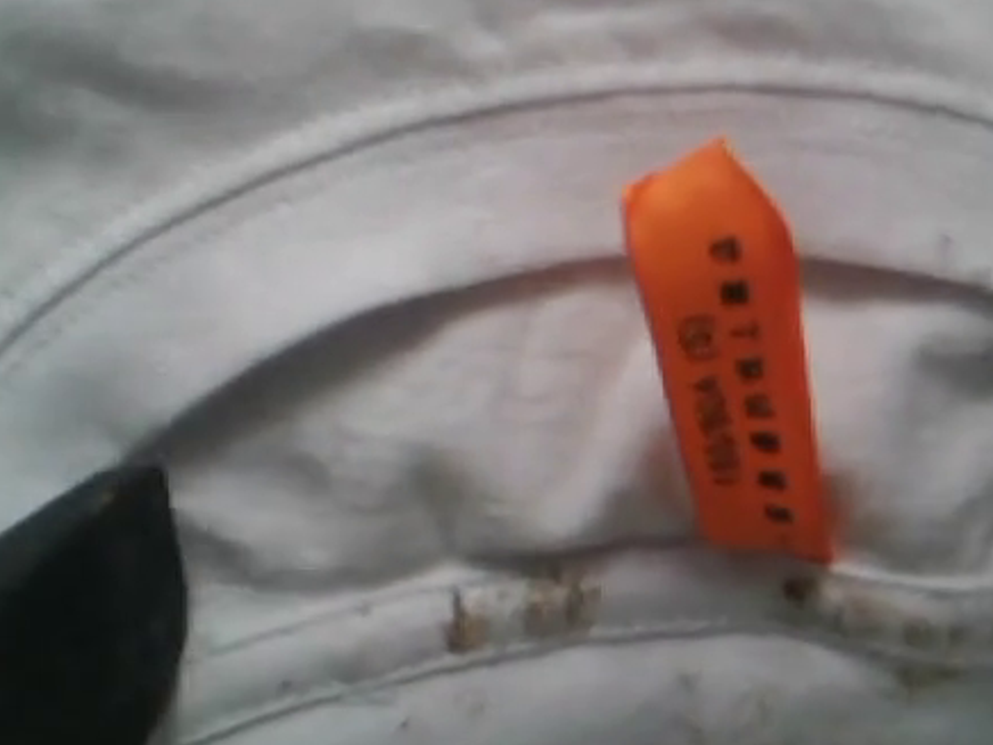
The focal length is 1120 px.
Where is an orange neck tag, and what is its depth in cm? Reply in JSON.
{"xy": [734, 361], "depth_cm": 10.4}
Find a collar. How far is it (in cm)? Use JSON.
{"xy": [565, 609], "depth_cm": 12.4}
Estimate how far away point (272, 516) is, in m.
0.121
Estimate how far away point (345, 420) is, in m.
0.119
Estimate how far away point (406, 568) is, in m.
0.123
